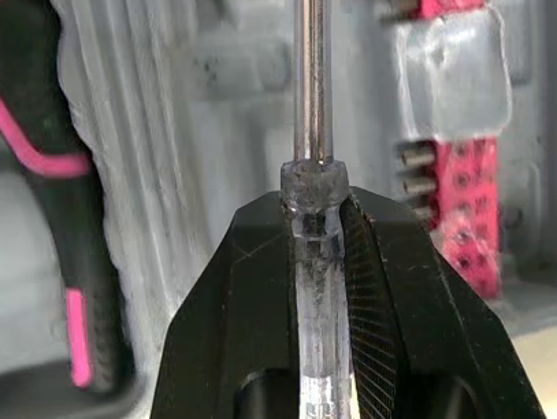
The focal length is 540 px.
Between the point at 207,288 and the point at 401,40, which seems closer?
the point at 207,288

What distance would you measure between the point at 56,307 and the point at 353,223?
88mm

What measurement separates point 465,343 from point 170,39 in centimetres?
8.9

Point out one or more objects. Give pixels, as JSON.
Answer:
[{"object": "clear-handled screwdriver", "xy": [311, 112]}]

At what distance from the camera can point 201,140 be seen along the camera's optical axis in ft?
0.42

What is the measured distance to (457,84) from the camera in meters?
0.14

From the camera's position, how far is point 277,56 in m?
0.13

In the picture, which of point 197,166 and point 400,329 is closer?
point 400,329

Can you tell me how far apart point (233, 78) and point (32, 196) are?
0.06 m

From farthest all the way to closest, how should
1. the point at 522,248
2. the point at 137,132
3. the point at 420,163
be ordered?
the point at 522,248, the point at 420,163, the point at 137,132

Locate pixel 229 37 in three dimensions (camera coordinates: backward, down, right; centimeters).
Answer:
(-12.4, -4.1, -1.2)

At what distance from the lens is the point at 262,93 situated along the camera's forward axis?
0.430 ft

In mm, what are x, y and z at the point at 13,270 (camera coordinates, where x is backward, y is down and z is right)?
(-130, 15, -65)

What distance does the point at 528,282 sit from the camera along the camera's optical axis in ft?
0.53

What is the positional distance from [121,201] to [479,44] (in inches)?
3.78

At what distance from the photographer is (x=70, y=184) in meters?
0.12

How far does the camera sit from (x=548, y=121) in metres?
0.15

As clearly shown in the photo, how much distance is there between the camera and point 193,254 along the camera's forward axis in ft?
0.44
